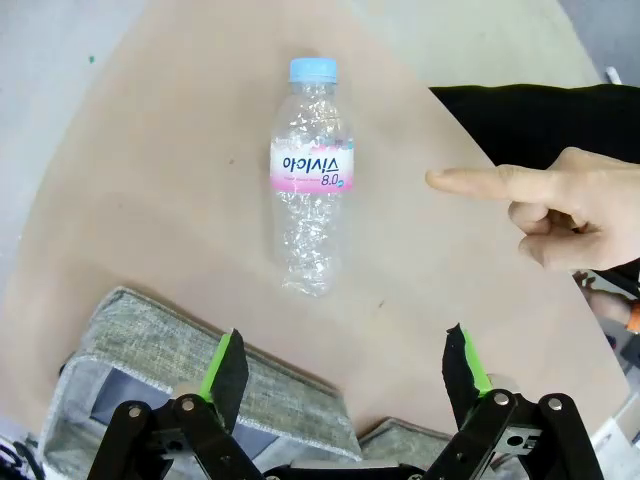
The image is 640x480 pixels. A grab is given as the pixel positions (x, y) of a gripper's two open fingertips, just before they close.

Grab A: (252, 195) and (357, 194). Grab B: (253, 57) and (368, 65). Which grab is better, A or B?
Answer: A

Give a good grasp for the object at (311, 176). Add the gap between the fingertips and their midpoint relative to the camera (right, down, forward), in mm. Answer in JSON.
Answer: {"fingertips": [[254, 182], [358, 181]], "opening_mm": 77, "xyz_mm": [-10, -47, 260]}

